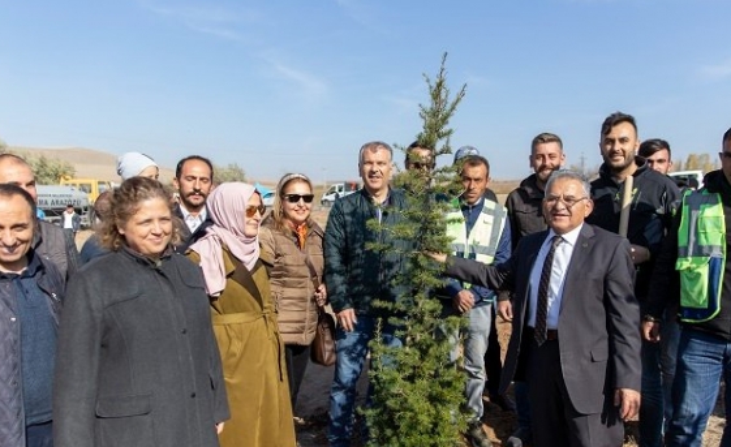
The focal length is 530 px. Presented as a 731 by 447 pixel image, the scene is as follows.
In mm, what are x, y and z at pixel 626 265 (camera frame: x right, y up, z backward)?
(1504, -241, -2984)

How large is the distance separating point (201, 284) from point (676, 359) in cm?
318

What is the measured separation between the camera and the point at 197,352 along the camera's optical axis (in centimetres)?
273

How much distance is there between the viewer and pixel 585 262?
303 centimetres

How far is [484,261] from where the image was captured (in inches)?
174

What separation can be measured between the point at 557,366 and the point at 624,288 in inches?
23.8

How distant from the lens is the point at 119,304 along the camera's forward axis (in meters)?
2.47

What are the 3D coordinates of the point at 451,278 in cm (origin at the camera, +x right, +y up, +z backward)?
(64, -41, -391)

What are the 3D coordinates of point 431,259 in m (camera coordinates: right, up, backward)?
(0.44, -0.24, -3.47)

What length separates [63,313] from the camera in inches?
94.2

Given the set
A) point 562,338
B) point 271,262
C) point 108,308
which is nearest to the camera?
point 108,308

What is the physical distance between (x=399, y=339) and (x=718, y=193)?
237cm

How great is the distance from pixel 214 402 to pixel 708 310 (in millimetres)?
3069

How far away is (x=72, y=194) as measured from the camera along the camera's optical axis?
3505 cm

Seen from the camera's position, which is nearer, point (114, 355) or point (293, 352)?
point (114, 355)

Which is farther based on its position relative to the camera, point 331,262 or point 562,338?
point 331,262

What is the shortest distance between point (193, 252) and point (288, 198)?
1157 mm

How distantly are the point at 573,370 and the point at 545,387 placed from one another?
268 millimetres

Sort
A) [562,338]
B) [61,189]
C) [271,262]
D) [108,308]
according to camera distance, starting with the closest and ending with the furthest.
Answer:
[108,308] → [562,338] → [271,262] → [61,189]

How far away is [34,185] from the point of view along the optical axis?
142 inches

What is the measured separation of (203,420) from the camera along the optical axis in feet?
8.86

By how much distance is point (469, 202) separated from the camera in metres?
4.56

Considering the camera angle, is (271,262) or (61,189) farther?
(61,189)
